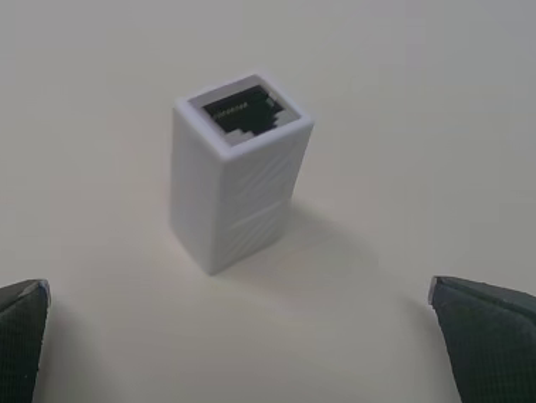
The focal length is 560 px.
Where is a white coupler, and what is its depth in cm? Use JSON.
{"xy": [241, 175], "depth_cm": 9.2}
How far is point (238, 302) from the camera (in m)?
0.112
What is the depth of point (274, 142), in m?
0.090
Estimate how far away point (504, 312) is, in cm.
7.7
